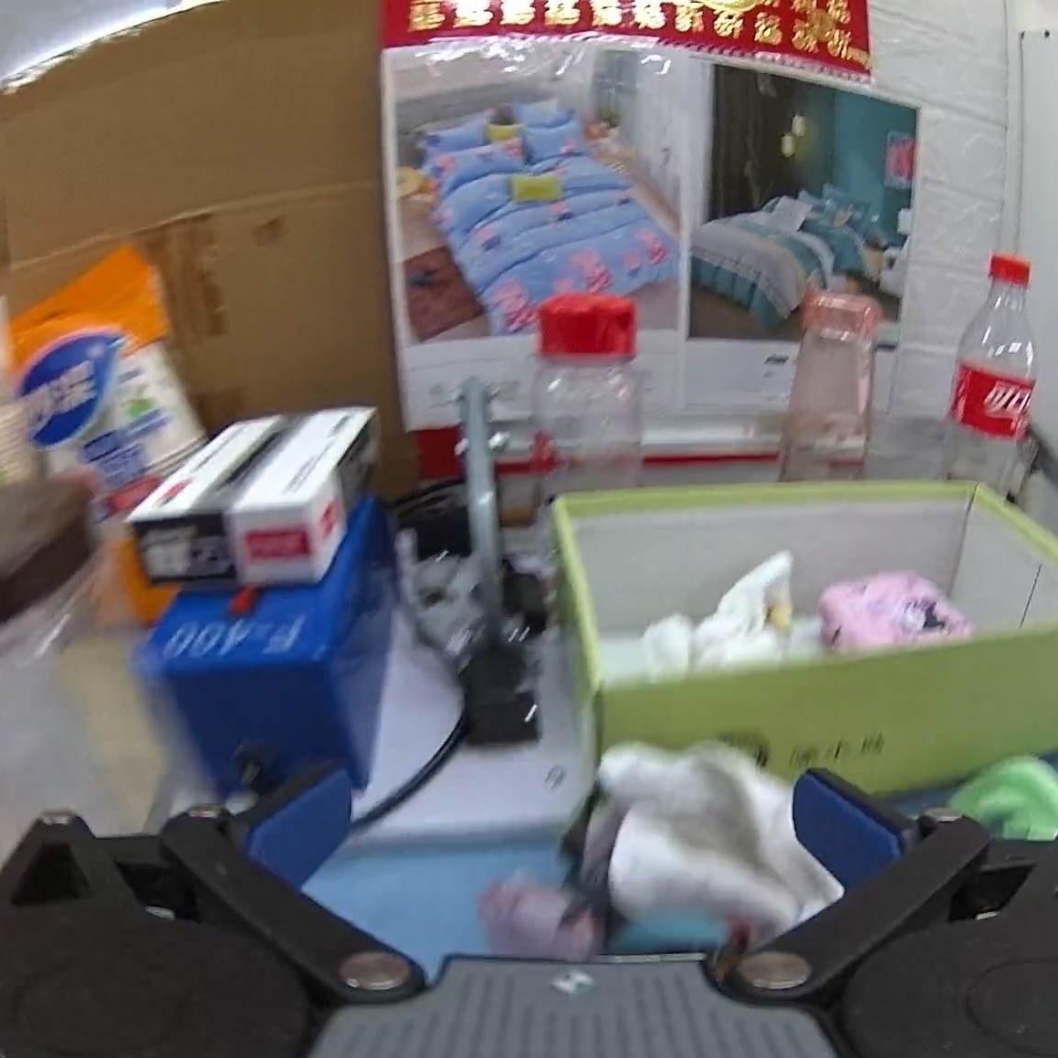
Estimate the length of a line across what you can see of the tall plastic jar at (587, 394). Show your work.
Physical span ≈ 6.0 cm
Opposite edges: (533, 396), (640, 393)
Apparent span = √((640 - 533)² + (396 - 393)²) = 107 px
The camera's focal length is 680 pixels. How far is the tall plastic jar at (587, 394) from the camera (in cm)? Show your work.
Distance = focal length · physical span / apparent span = 680 · 6.0 / 107 = 38.1 cm
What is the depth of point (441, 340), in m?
0.436
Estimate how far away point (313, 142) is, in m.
0.356
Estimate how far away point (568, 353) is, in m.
0.346
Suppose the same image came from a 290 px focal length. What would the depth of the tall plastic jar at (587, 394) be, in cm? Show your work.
Distance = focal length · physical span / apparent span = 290 · 6.0 / 107 = 16.3 cm
